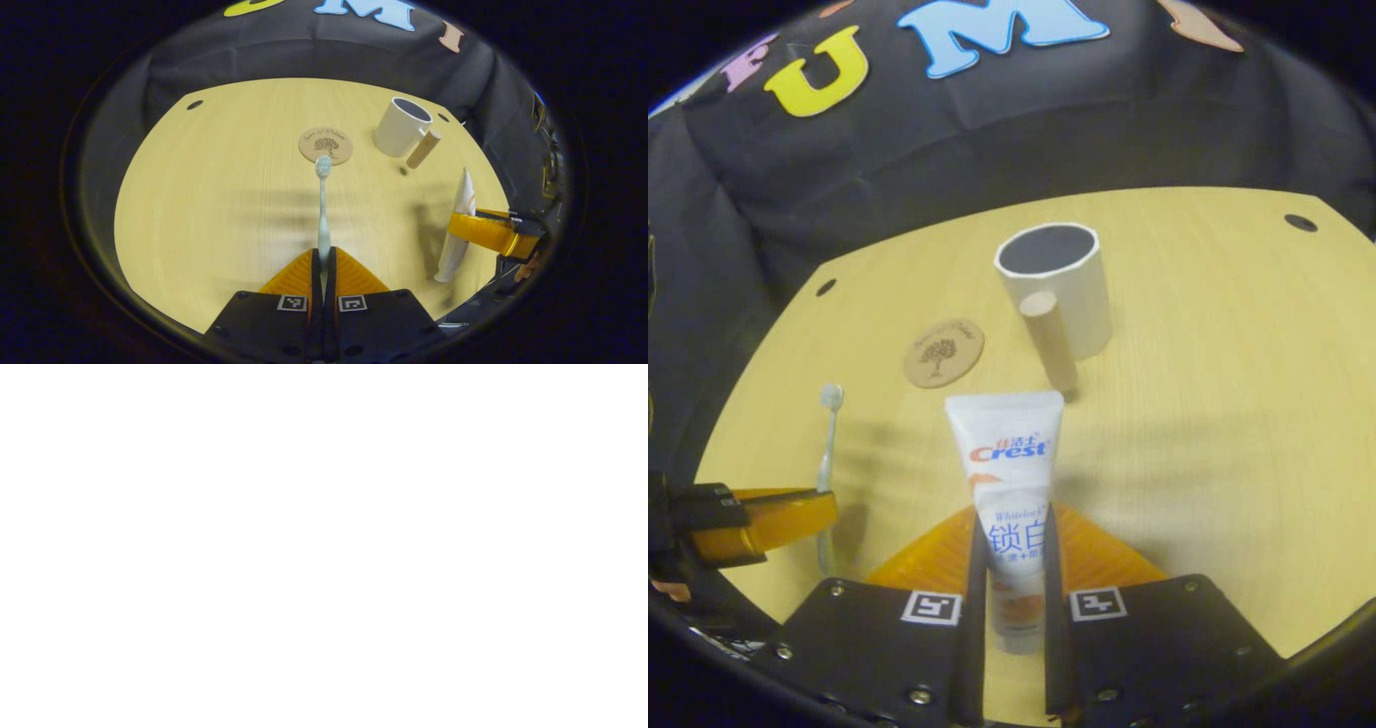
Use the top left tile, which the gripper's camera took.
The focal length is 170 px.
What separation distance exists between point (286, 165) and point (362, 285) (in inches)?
7.99

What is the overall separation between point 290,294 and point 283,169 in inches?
7.50

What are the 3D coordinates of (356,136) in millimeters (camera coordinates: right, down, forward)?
(63, -109, 294)

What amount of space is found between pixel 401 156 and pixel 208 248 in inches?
14.32

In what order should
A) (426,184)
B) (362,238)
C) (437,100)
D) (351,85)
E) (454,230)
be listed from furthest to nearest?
(437,100) → (351,85) → (426,184) → (362,238) → (454,230)

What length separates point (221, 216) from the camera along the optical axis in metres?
0.180

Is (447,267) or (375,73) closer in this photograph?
(447,267)

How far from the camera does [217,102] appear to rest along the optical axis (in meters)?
0.313

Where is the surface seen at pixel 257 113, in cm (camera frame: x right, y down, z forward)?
(-14.2, -17.8, 29.3)

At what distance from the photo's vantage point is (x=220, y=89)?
0.366m

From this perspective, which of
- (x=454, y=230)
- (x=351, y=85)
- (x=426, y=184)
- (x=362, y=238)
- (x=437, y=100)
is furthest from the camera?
(x=437, y=100)

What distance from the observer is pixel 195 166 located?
0.689ft

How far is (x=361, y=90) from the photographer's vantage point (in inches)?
17.17

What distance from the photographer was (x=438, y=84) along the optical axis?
490 millimetres

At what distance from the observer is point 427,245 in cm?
20.2

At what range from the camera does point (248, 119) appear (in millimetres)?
279

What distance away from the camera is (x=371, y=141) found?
0.294 m

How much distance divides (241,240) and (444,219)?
0.329m

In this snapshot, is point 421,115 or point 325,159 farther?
point 421,115

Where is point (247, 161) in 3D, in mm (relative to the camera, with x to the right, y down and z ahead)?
(-118, -45, 228)

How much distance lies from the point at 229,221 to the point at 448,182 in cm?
41.1

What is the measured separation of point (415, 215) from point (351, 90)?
17.58 inches
